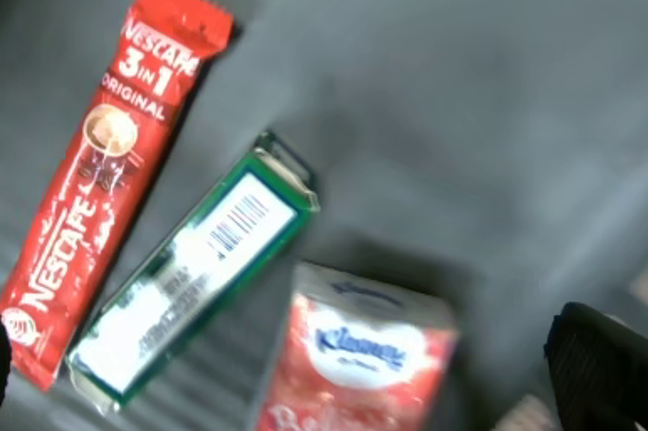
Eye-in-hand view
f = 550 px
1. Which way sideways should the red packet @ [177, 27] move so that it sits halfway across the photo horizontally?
right
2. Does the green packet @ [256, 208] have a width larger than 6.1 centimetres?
no
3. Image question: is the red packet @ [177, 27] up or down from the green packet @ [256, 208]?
up
